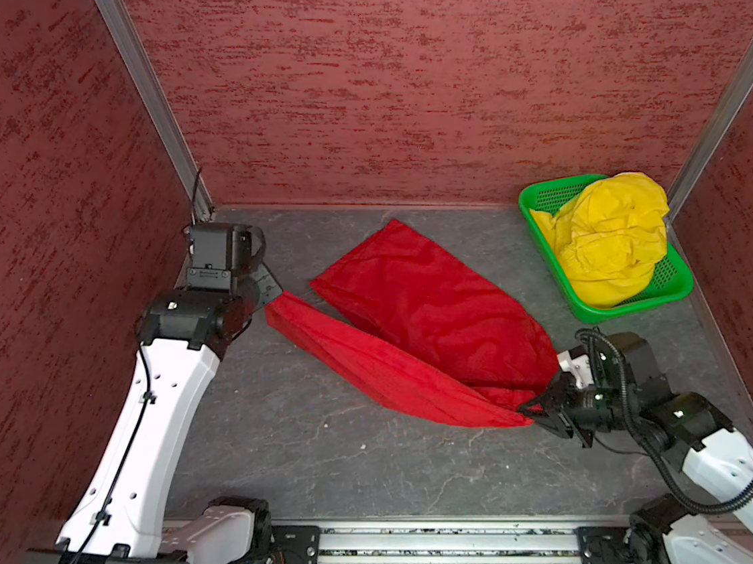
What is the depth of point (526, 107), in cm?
103.8
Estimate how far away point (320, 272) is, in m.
1.12
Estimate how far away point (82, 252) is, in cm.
81.3
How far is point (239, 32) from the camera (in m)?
0.92
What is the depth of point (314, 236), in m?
1.19
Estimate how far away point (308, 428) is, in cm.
87.9
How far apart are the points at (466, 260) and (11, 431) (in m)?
0.86
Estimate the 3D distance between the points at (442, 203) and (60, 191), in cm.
80.9
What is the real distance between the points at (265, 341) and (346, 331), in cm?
31.7
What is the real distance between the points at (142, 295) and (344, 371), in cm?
52.4
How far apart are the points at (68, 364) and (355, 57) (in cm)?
73.8
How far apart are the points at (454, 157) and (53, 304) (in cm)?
82.5
